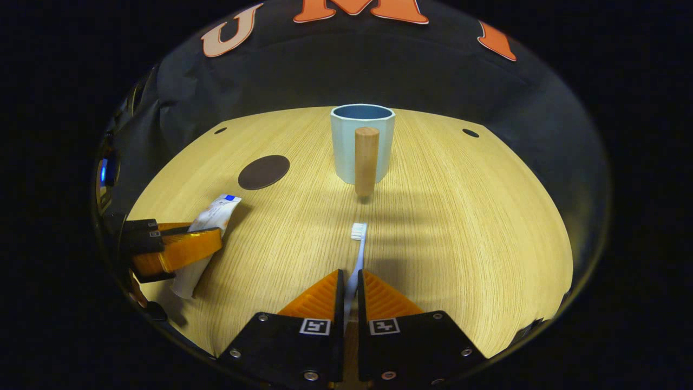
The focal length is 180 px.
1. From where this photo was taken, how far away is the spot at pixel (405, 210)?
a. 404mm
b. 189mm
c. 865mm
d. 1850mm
b.
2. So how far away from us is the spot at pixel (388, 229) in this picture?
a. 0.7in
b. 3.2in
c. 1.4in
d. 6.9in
d.
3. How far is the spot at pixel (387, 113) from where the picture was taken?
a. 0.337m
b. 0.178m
b.
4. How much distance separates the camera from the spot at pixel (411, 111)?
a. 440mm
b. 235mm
a.
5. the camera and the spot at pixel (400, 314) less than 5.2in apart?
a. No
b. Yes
b.
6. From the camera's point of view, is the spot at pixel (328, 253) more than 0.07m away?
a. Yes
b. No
a.
